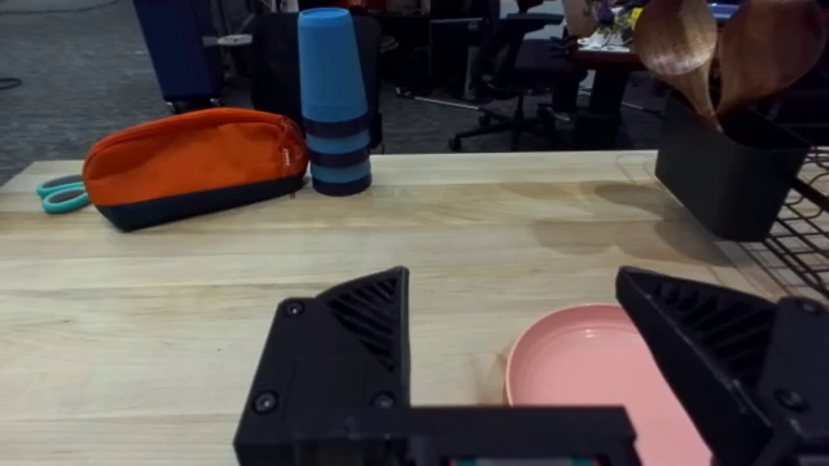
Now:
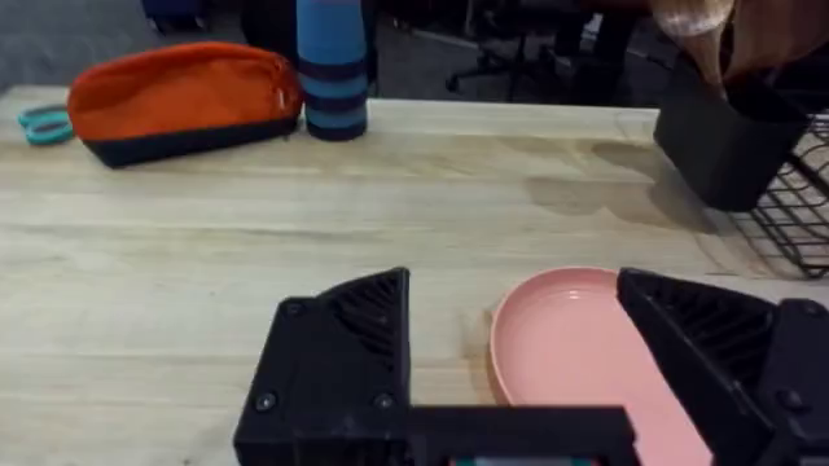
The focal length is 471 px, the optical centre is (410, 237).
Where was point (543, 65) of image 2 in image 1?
[542, 121]
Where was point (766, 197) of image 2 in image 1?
[777, 226]
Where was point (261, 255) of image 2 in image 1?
[268, 309]
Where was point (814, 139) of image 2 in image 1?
[817, 168]
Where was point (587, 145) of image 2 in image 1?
[590, 187]
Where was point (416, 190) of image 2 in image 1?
[422, 238]
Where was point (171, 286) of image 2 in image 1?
[177, 344]
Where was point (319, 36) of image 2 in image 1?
[322, 97]
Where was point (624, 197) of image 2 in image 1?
[633, 234]
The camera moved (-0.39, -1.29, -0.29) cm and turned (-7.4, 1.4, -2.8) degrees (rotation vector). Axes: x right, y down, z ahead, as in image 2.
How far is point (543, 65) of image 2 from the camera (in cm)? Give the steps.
Same point in image 1: (542, 121)
Lens distortion: small
With the camera's turn undone = (542, 121) rotated by (7.4, -1.4, 2.8) degrees = (542, 62)
Parallax in y = 62 - 65 = -3 px, too small to triangulate
Depth: about 216.1 cm
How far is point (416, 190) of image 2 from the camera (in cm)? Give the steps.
Same point in image 1: (422, 238)
Lens distortion: small
With the camera's turn undone = (422, 238) rotated by (7.4, -1.4, 2.8) degrees = (412, 177)
Parallax in y = 177 - 190 = -13 px
Pixels from centre = 177 - 237 = -60 px
Depth = (focal length * move down - pixels from centre * move ahead) / parallax = (471 * (-1.29) - (-60) * (-0.29)) / (-13) = (-607.59 - 17.4) / (-13) = -624.99 / (-13) = 48.1 cm
